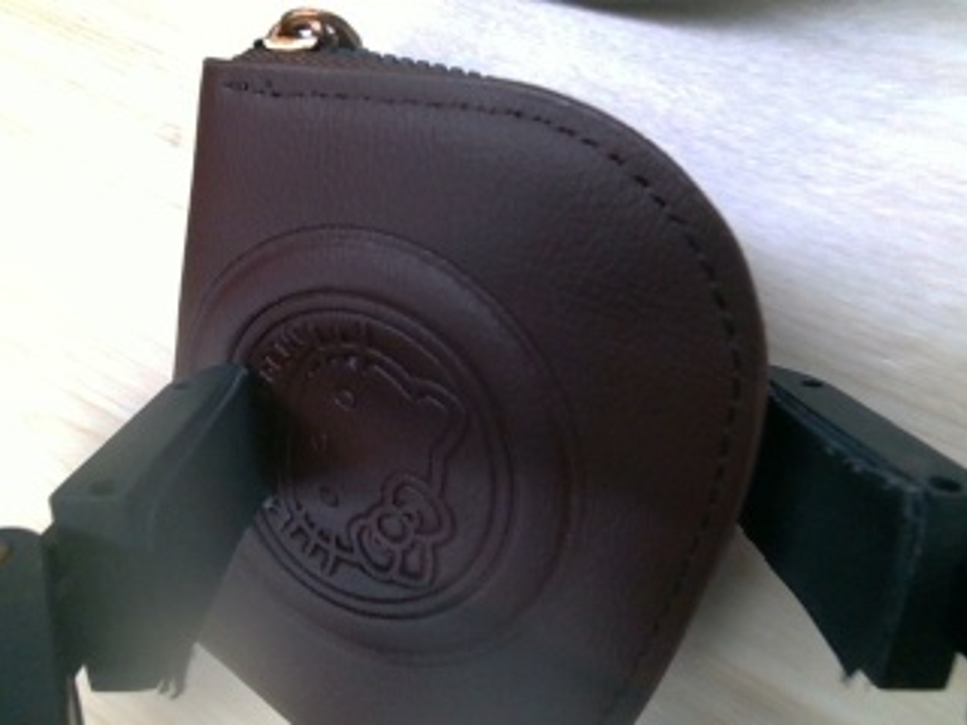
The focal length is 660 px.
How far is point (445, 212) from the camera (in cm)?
7.0
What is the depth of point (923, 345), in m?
0.093
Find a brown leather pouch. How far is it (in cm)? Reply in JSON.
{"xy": [466, 273], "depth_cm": 7.0}
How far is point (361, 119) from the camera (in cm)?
7.2
